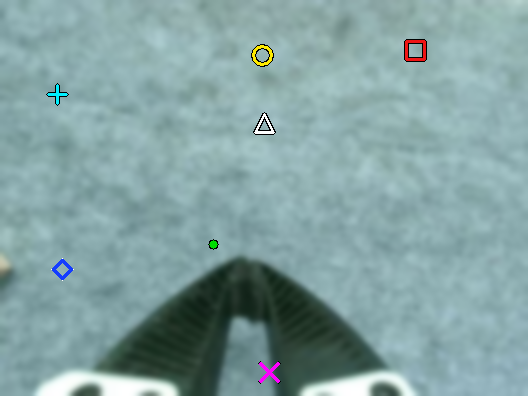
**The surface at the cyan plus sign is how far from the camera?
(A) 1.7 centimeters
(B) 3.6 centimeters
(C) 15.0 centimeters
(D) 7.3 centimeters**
(C) 15.0 centimeters

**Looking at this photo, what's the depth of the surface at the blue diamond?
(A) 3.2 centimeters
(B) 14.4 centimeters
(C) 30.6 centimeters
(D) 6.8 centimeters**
(B) 14.4 centimeters

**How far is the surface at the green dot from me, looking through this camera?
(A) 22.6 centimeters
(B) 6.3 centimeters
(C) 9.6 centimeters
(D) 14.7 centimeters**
(D) 14.7 centimeters

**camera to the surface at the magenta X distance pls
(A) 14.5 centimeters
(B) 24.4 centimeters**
(A) 14.5 centimeters

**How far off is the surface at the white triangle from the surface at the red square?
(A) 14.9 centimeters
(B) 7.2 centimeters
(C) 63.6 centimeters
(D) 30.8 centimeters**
(B) 7.2 centimeters

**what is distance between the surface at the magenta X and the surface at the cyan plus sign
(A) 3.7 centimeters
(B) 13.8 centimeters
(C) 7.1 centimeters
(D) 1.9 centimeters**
(B) 13.8 centimeters

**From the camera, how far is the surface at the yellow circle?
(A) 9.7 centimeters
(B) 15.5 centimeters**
(B) 15.5 centimeters

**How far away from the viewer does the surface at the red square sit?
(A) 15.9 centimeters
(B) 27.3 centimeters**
(A) 15.9 centimeters

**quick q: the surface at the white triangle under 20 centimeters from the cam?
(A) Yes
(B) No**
(A) Yes

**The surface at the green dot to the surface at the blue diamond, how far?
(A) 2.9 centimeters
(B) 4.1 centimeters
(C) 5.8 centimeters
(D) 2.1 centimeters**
(C) 5.8 centimeters

